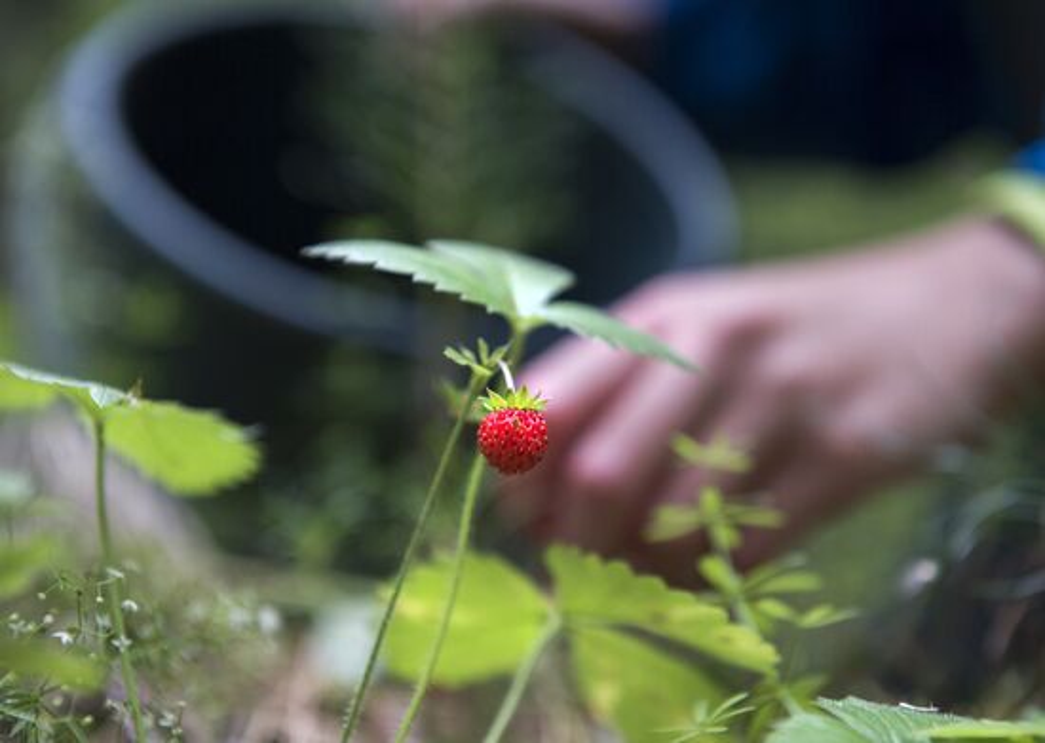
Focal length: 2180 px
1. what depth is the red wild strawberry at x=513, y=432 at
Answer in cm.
About 36.5 cm from the camera.
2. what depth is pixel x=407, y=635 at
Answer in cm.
About 45.9 cm from the camera.
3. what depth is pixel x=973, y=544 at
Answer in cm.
About 48.9 cm from the camera.
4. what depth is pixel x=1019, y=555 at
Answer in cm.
About 49.2 cm from the camera.
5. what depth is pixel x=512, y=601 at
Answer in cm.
About 44.5 cm from the camera.
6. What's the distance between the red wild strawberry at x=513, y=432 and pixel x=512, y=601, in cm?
Just about 8.9 cm.
